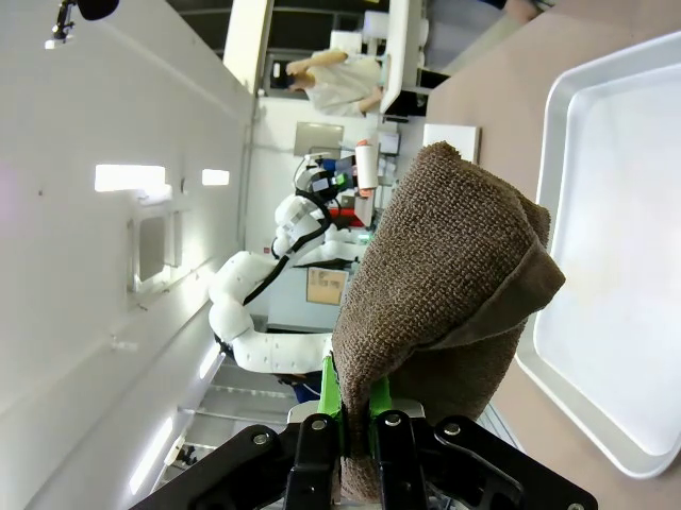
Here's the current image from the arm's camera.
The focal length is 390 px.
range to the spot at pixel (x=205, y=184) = 4.24 metres
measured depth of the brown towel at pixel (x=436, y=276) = 0.11 metres
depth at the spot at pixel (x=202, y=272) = 4.42 metres
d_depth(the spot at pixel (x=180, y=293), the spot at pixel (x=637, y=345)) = 3.49 metres
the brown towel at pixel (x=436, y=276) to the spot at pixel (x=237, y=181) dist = 5.58 metres
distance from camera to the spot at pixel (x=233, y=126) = 4.99 metres
